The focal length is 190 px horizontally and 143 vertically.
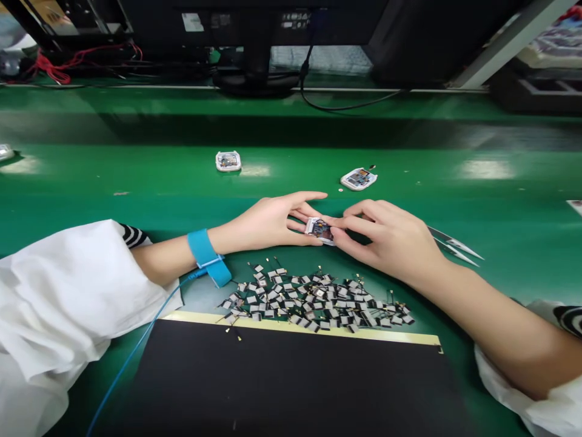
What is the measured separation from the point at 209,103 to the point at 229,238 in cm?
51.9

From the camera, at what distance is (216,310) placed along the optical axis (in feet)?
0.551

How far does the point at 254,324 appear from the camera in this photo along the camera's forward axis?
0.169 meters

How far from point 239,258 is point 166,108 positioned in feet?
1.941

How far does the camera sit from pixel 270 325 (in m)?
0.172

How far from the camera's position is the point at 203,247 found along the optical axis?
158mm

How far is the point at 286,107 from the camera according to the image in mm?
488

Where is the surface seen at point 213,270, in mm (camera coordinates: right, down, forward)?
(-75, 67, 170)

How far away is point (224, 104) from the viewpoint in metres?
0.457

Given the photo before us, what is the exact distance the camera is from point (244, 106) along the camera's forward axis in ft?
1.544

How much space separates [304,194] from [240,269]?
0.421 feet

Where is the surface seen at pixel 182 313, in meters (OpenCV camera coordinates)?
(-0.103, 0.121, 0.160)

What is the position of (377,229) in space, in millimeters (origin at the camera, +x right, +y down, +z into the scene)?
(75, 14, 189)

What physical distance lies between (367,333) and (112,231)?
25.1 cm

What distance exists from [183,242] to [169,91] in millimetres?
530

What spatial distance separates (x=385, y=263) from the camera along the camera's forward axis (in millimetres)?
196

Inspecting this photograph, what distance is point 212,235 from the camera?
6.66 inches
